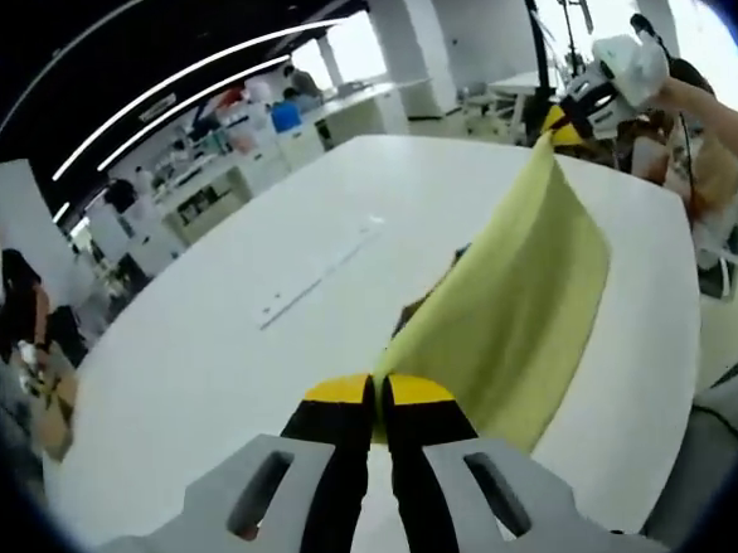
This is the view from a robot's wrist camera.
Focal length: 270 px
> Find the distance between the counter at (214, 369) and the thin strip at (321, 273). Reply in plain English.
Somewhere around 24.6 cm.
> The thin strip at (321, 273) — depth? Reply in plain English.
Estimated at 44.7 cm.
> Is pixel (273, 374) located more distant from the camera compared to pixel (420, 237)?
No.
